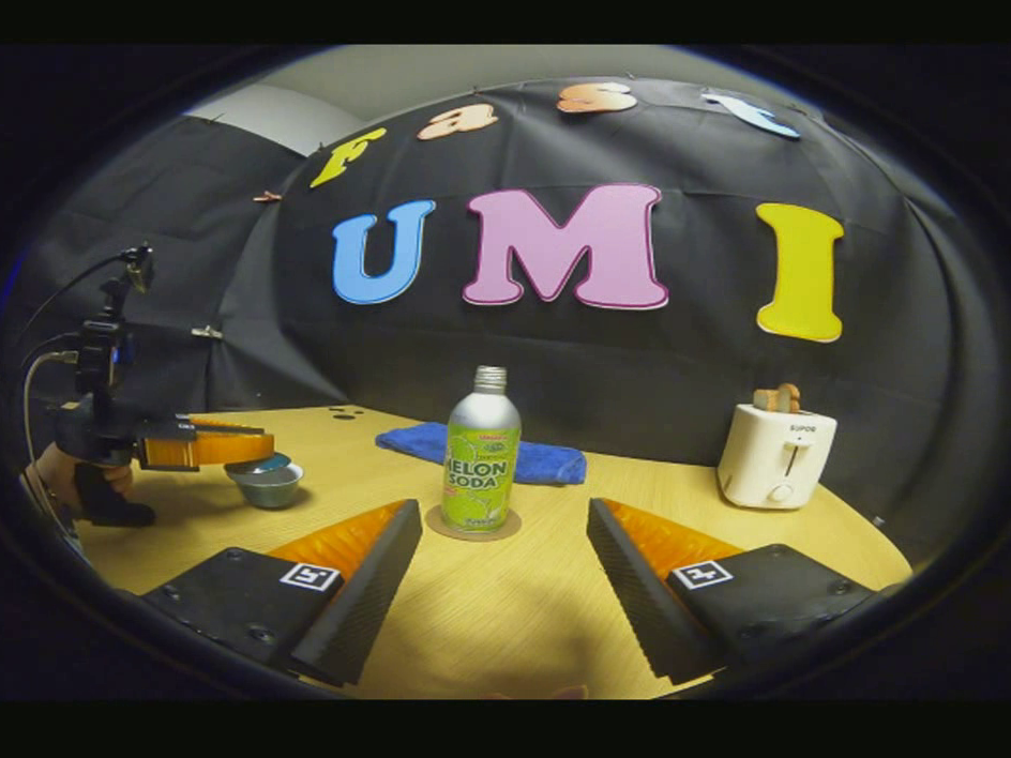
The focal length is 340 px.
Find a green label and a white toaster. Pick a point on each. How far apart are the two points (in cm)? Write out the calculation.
Green label: at (480, 449), depth ≈ 27.7 cm
White toaster: at (780, 443), depth ≈ 30.1 cm
Offset across the image ≈ 34.9 cm
Depth offset = 30.1 − 27.7 = 2.4 cm
Straight-line distance = √(offset across the image² + depth offset²) = √(34.9² + 2.4²) = 35.0 cm
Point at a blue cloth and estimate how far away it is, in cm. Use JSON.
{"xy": [551, 465], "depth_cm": 46.6}
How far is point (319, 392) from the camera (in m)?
0.787
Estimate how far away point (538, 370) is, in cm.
57.5
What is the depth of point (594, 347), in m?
0.527
